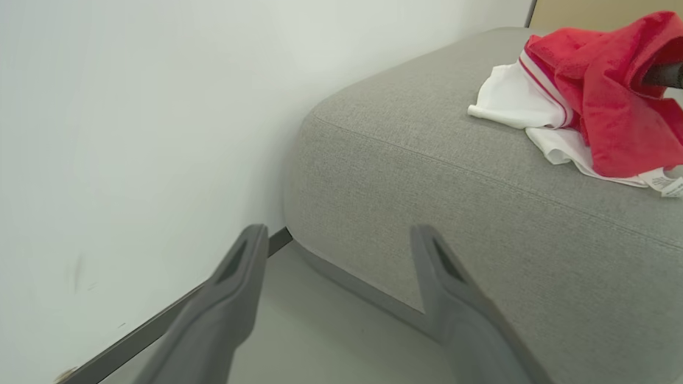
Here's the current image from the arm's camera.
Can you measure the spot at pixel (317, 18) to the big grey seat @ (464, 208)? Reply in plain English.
About 37.6cm.
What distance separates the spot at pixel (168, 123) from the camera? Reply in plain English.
That's 43.6cm.
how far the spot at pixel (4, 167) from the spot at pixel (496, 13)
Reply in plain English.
I get 140.4cm.
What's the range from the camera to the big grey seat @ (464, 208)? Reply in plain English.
I'd estimate 40.0cm.
